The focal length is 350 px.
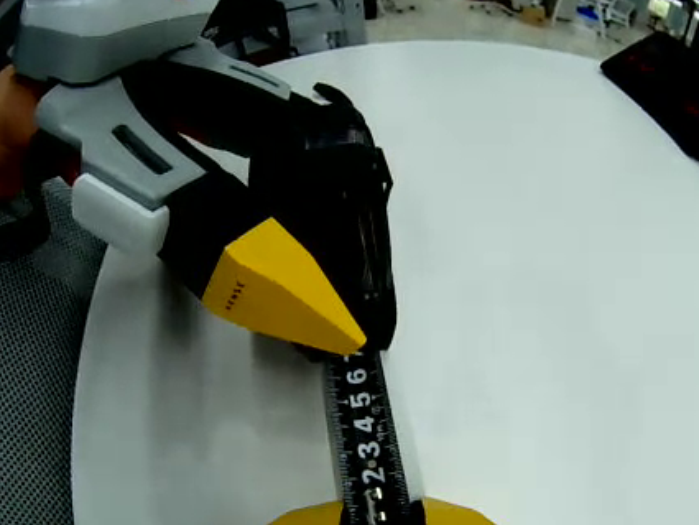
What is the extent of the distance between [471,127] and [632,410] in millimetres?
225

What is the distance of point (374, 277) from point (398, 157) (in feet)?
0.454

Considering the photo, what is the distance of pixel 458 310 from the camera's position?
0.157m

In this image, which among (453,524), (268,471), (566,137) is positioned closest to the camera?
(453,524)

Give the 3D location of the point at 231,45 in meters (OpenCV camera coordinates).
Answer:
(-0.337, -0.624, 0.804)

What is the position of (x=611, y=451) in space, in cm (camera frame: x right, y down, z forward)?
(11.6, 7.8, 10.4)

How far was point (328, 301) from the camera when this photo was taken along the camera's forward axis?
0.101 m

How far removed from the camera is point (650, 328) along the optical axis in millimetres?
136

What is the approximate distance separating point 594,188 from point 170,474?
310 millimetres

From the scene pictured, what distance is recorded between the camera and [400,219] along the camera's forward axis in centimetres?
19.5

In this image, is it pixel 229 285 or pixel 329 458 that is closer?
pixel 229 285

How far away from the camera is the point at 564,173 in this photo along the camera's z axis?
8.33 inches

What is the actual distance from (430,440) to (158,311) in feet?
0.533

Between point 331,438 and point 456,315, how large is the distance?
79 millimetres

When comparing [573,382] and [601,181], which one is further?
[601,181]

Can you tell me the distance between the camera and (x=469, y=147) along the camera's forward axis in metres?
0.233

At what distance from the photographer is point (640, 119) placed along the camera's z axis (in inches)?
10.88

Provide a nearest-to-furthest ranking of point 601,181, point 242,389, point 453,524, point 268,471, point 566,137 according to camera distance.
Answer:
point 453,524 < point 268,471 < point 242,389 < point 601,181 < point 566,137

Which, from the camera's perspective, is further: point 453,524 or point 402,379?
point 402,379

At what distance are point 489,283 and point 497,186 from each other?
0.252 ft

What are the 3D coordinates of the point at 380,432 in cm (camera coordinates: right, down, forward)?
(1.0, 5.7, 10.7)

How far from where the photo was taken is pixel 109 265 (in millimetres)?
215

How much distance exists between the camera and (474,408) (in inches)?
5.04
